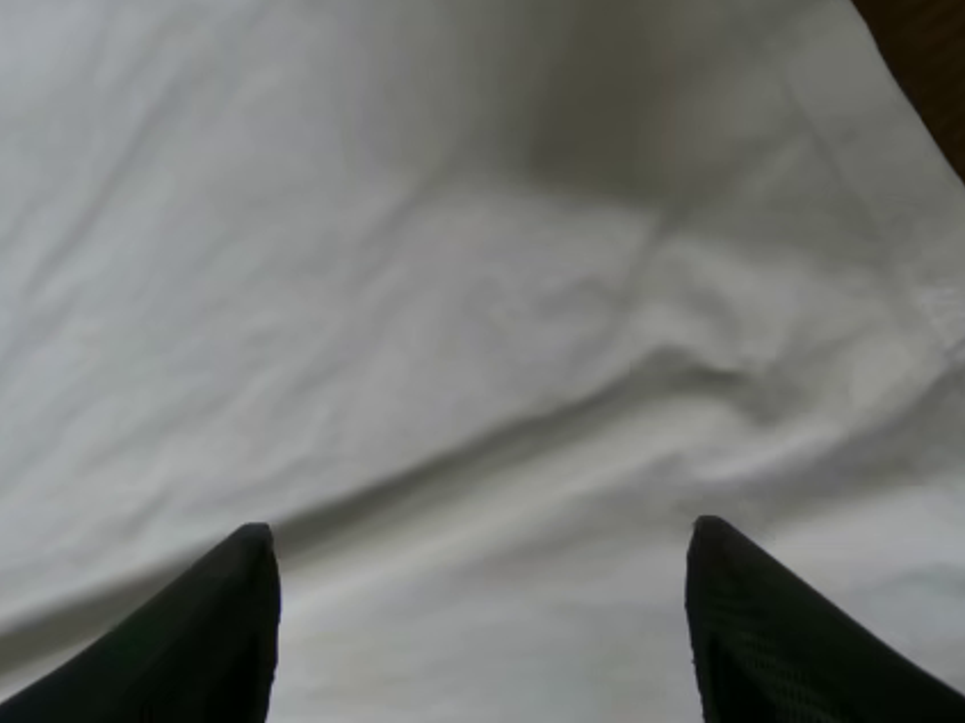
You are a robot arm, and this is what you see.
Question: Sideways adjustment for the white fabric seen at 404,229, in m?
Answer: Left by 0.020 m.

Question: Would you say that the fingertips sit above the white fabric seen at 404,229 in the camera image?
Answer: No.

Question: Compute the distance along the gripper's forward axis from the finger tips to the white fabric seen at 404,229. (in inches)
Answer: ~4.6 in.

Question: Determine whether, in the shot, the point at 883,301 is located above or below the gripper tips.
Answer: Above.

